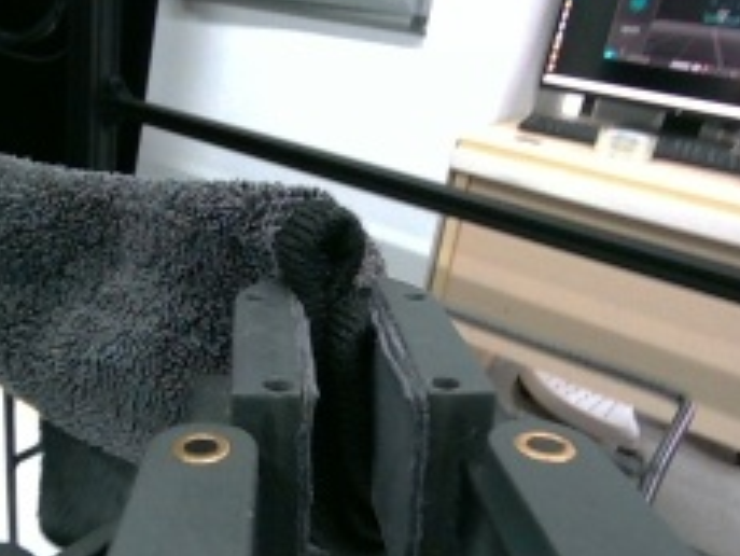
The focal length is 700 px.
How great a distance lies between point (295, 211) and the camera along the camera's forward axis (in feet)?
0.345

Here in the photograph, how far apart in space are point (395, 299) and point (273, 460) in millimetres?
37

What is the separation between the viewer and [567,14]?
1664mm

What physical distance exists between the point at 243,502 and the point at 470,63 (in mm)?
1413

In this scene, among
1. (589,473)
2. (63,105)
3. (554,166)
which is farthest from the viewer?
(63,105)

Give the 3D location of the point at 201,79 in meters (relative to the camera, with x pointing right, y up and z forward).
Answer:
(-0.404, 0.476, 1.648)

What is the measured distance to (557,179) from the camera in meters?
1.300

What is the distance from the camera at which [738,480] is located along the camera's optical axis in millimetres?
1818

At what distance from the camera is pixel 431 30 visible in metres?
1.360

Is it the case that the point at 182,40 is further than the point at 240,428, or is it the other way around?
the point at 182,40

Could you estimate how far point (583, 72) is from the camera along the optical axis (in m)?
1.678

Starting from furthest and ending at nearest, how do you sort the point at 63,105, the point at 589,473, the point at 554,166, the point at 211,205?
1. the point at 63,105
2. the point at 554,166
3. the point at 211,205
4. the point at 589,473

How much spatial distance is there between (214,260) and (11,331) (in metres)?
0.069

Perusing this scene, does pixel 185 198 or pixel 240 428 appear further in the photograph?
pixel 185 198

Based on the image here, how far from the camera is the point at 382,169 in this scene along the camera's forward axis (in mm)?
1158

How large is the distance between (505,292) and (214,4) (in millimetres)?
909

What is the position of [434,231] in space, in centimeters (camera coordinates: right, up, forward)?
(12.6, 9.5, 147.7)

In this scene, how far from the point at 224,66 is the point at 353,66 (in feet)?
1.131

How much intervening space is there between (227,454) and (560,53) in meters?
1.764

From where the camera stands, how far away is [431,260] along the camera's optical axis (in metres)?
1.492

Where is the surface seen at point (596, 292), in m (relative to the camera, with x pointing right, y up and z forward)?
(0.413, -0.028, 1.379)

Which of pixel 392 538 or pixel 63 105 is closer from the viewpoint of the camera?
pixel 392 538

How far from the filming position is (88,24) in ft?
4.420
